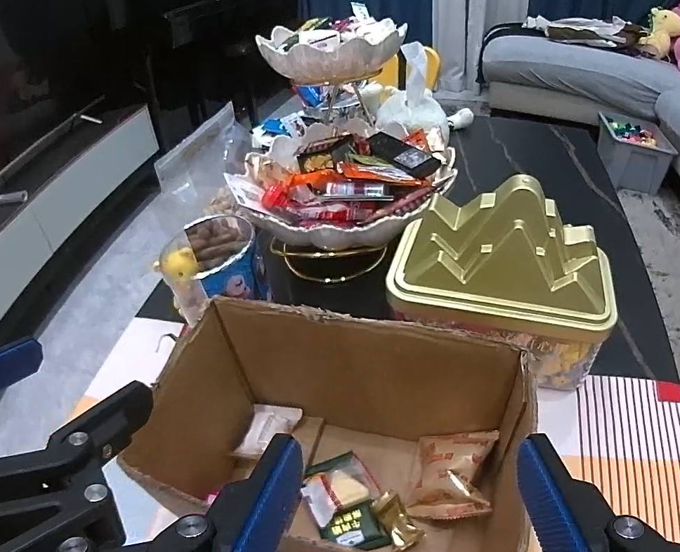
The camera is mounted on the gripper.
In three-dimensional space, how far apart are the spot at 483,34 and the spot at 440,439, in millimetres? 2445 mm
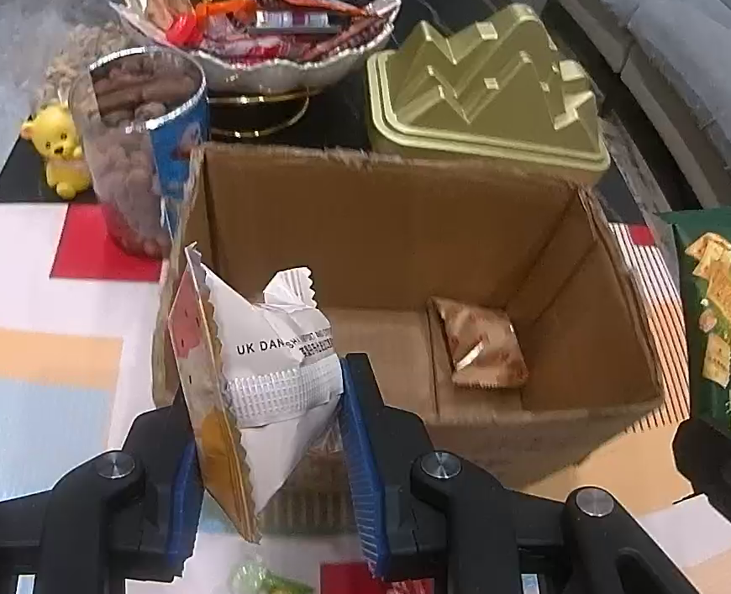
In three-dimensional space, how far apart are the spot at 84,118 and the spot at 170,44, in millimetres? 154 mm
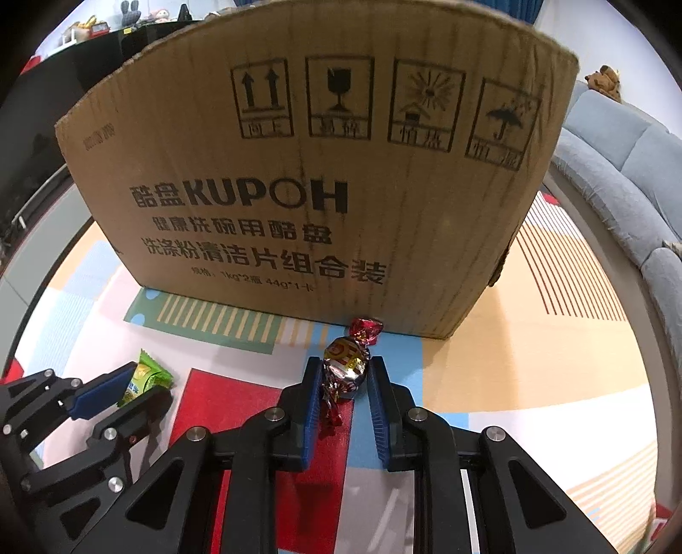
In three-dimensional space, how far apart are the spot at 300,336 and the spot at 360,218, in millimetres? 88 mm
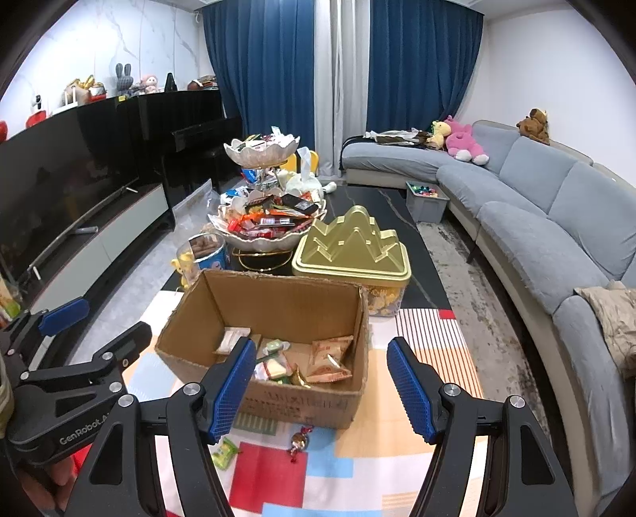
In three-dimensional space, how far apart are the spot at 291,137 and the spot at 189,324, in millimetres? 536 mm
